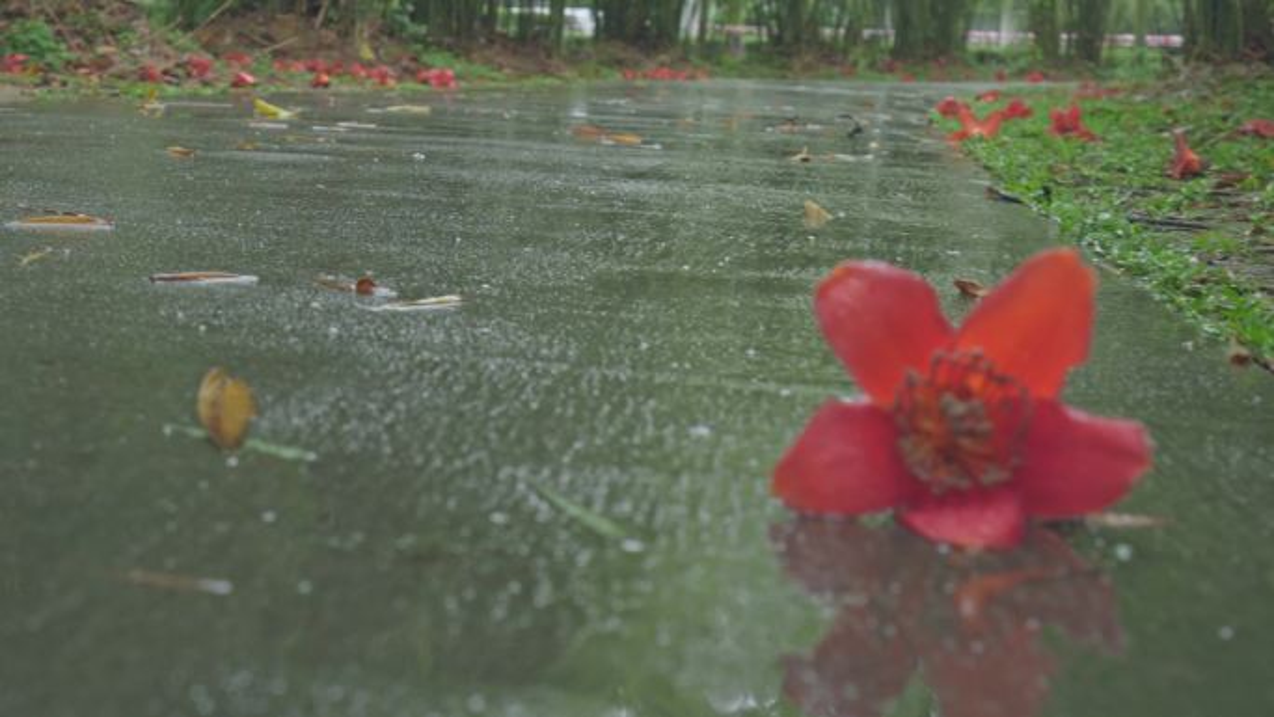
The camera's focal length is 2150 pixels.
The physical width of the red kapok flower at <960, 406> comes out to 3.5 inches.
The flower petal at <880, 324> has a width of 1.3 inches.
